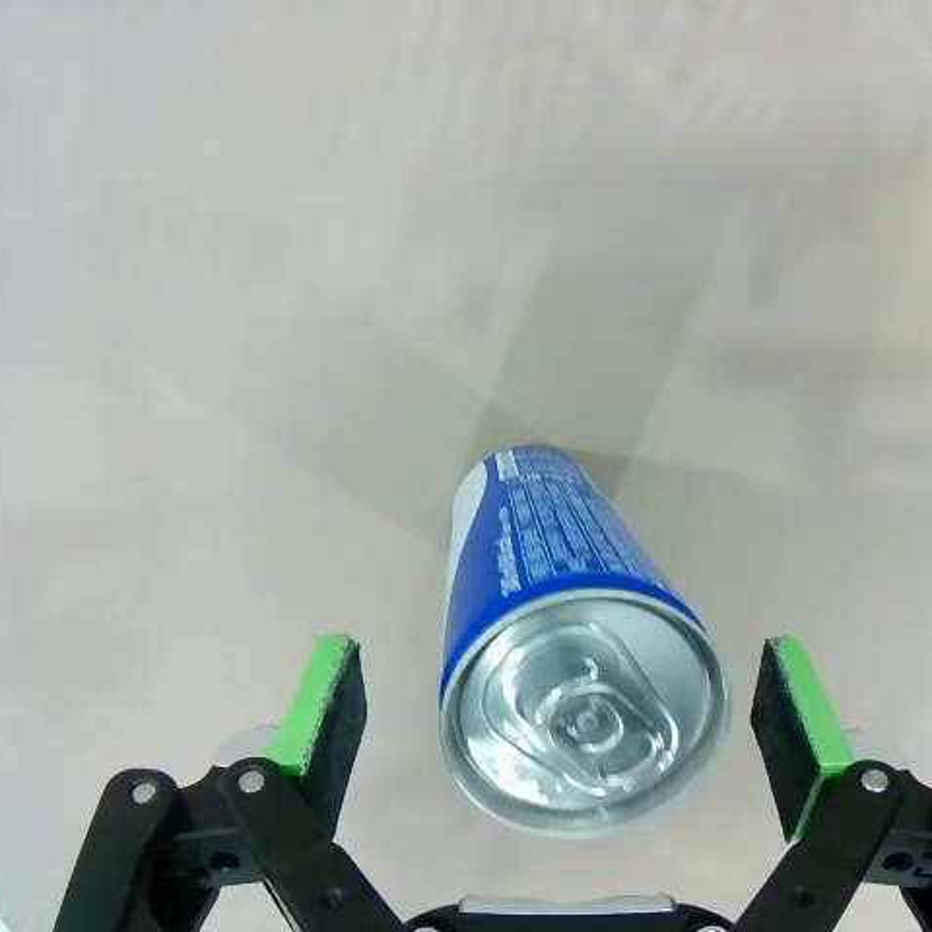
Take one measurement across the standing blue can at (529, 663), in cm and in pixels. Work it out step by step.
Physical span: about 4.8 cm
Edge pixels: (441, 732), (655, 568)
Span in the image = sqrt((655 - 441)^2 + (732 - 568)^2) = 270 px
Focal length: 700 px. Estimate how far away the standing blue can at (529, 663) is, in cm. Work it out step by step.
Depth = focal length * physical span / span in the image = 700 * 4.8 / 270 = 12.4 cm
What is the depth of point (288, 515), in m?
0.23
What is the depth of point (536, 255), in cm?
22.1
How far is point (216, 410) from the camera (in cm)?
21.8
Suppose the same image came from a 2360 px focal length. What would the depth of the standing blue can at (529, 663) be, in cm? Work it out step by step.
Depth = focal length * physical span / span in the image = 2360 * 4.8 / 270 = 42.0 cm
